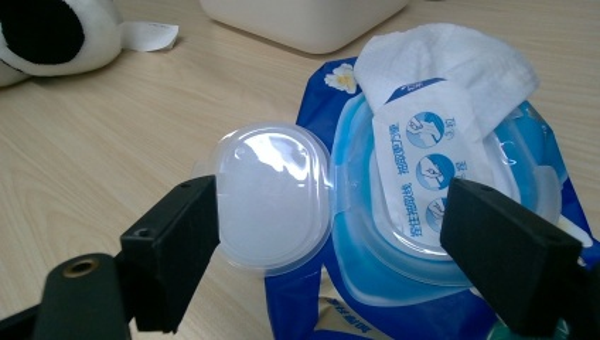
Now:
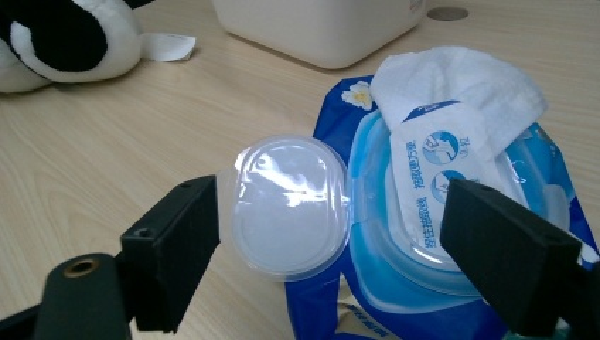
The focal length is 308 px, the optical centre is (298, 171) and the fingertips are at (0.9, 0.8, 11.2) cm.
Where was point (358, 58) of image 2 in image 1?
[345, 42]
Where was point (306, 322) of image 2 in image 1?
[285, 319]
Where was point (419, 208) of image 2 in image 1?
[404, 196]
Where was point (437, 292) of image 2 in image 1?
[423, 283]
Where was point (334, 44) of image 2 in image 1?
[320, 28]
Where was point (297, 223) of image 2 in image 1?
[278, 214]
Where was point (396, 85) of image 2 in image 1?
[380, 66]
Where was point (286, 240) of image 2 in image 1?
[266, 232]
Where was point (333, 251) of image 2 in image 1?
[315, 242]
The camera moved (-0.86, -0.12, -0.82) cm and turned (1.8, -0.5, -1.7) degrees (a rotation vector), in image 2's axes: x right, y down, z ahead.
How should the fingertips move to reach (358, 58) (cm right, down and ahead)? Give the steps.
Same point in image 1: (345, 42)
Lens distortion: small
Without the rotation = (345, 42) rotated by (-1.8, 0.5, 1.7) degrees = (351, 55)
Disparity in x = 351 - 358 = -7 px, too small to triangulate
Depth by eye: about 31.8 cm
Right of the camera = (x - centre x) * depth / focal length = (358 - 298) * 31.8 / 308 = 6.2 cm
Down from the camera = (y - centre y) * depth / focal length = (58 - 171) * 31.8 / 308 = -11.7 cm
Offset = (right, down, depth) - fingertips = (6.2, -11.7, 31.8) - (0.9, 0.8, 11.2) = (5.3, -12.5, 20.6) cm
If I closed now, would that point be between the fingertips? no
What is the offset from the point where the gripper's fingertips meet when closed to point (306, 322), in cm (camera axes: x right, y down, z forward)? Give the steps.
Same point in image 1: (285, 319)
Lens distortion: small
Without the rotation = (285, 319) rotated by (-1.8, 0.5, 1.7) degrees = (283, 331)
Disparity in x = 283 - 306 = -23 px
Pixels from centre = 283 - 298 = -15 px
Depth = (focal length * move right - pixels from centre * move ahead) / disparity = (308 * (-0.86) - (-15) * (-0.82)) / (-23) = (-264.88 - 12.3) / (-23) = -277.18 / (-23) = 12.1 cm
Right of the camera = (x - centre x) * depth / focal length = (306 - 298) * 12.1 / 308 = 0.3 cm
Down from the camera = (y - centre y) * depth / focal length = (322 - 171) * 12.1 / 308 = 5.9 cm
Offset = (right, down, depth) - fingertips = (0.3, 5.9, 12.1) - (0.9, 0.8, 11.2) = (-0.6, 5.1, 0.9) cm
If I closed now, would that point be between the fingertips? no
